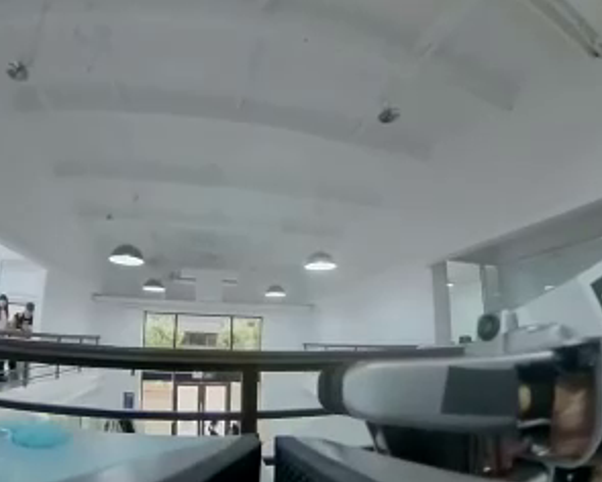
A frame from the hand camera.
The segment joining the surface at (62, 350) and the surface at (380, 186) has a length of 5.26 m.
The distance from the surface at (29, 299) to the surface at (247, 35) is 5.55 m.
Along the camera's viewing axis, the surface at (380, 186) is 5.42 m out.
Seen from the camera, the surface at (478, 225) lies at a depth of 4.03 m.
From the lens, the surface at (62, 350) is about 0.83 m away.
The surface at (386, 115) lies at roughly 2.70 m from the camera.
